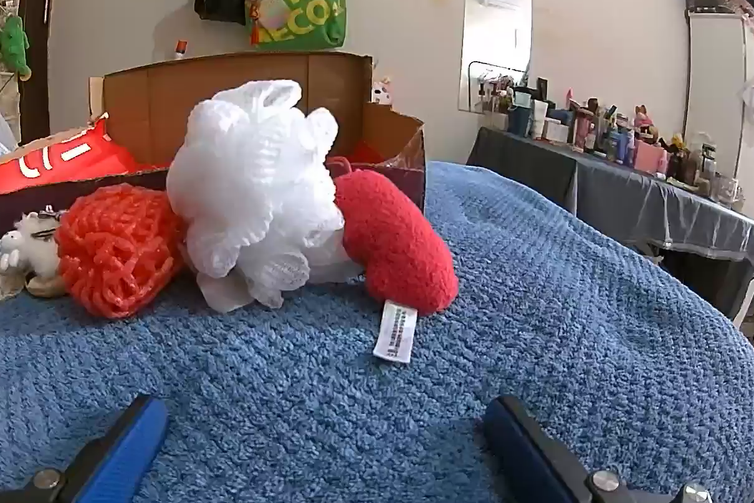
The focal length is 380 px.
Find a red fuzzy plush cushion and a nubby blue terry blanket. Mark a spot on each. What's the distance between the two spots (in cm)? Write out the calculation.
Red fuzzy plush cushion: at (399, 242), depth ≈ 15.3 cm
Nubby blue terry blanket: at (543, 332), depth ≈ 14.5 cm
Difference in the image plane ≈ 7.4 cm
Depth difference = 15.3 − 14.5 = 0.8 cm
Distance = √(difference in the image plane² + depth difference²) = √(7.4² + 0.8²) = 7.4 cm
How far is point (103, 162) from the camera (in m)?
0.39
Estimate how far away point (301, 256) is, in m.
0.15
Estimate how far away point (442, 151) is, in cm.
137.3
